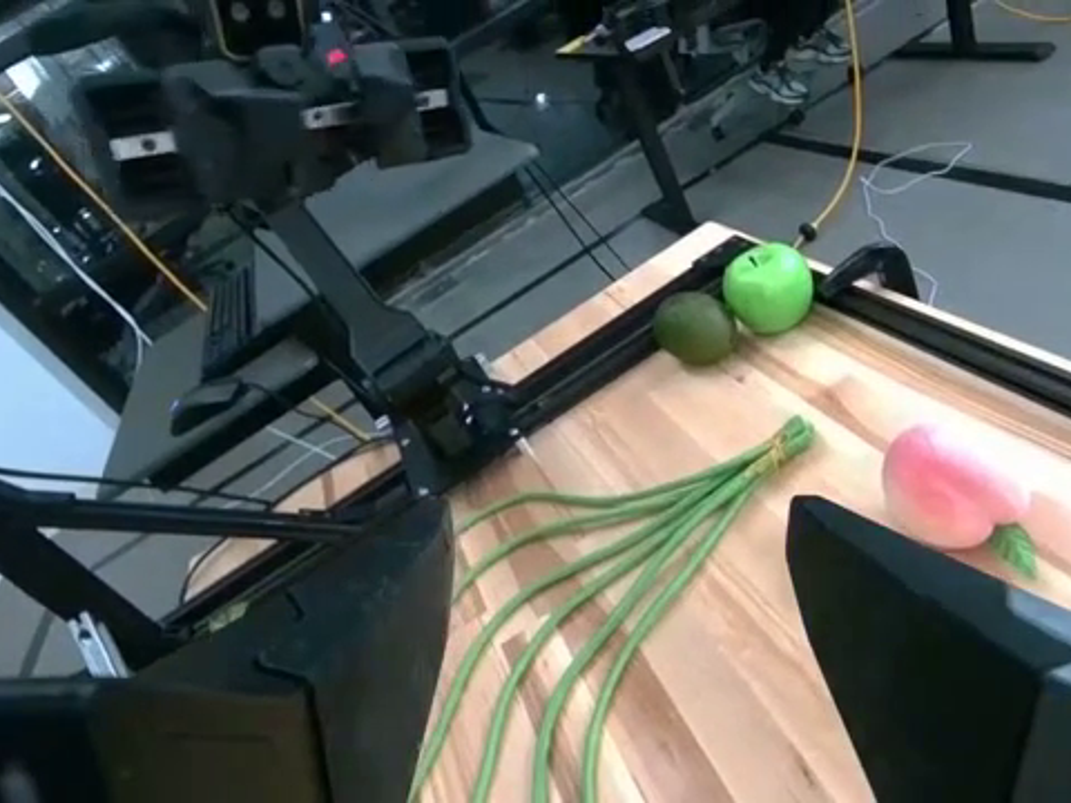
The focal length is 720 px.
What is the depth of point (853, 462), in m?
0.53
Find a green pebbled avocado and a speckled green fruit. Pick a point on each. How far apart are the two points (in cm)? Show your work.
Green pebbled avocado: at (695, 326), depth: about 67.4 cm
Speckled green fruit: at (768, 275), depth: about 64.9 cm
Difference across the image: about 7.6 cm
Depth difference = 67.4 - 64.9 = 2.5 cm
Straight-line distance = sqrt(difference across the image^2 + depth difference^2) = sqrt(7.6^2 + 2.5^2) = 8.0 cm
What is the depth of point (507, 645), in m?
0.54
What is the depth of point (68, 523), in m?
0.61
